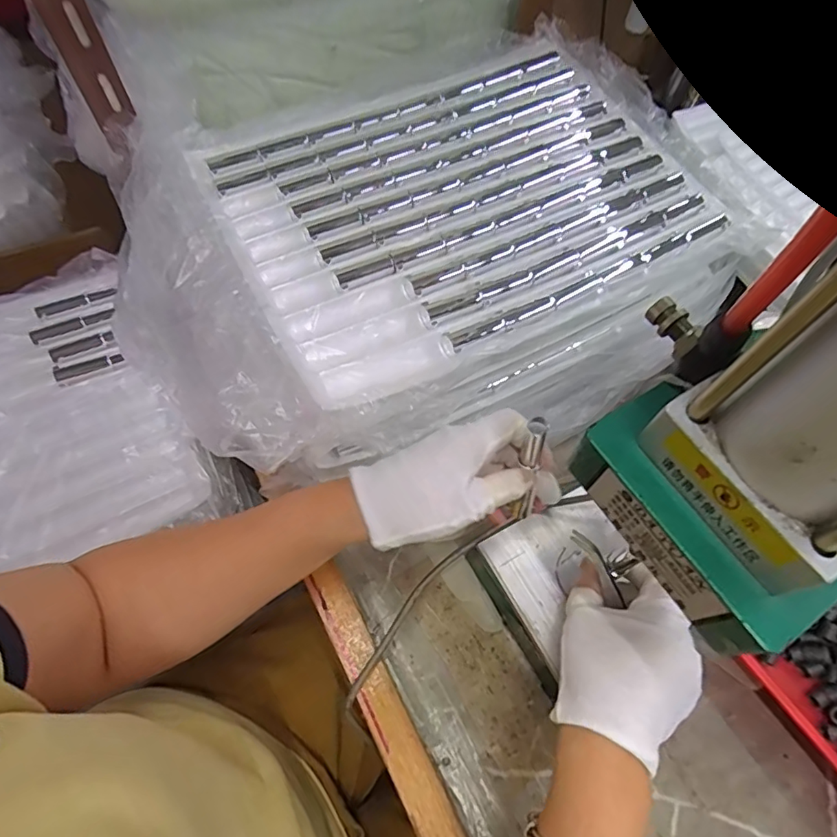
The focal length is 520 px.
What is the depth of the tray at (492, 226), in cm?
46.3
